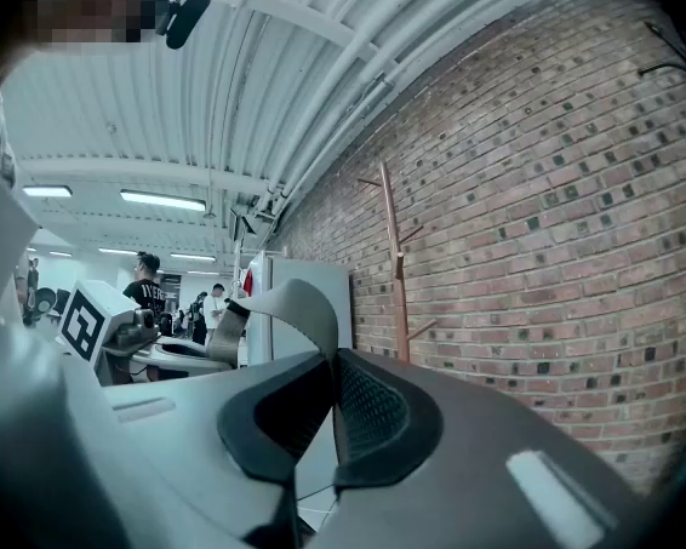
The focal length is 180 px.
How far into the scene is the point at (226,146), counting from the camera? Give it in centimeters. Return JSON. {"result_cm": 153.3}
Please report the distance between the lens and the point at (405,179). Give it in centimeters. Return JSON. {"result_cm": 87.4}
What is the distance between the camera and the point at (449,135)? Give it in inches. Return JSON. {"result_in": 25.3}
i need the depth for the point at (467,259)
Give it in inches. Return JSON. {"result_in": 24.6}
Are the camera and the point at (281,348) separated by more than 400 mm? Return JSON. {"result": true}
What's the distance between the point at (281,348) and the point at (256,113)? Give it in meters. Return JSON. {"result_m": 1.949}
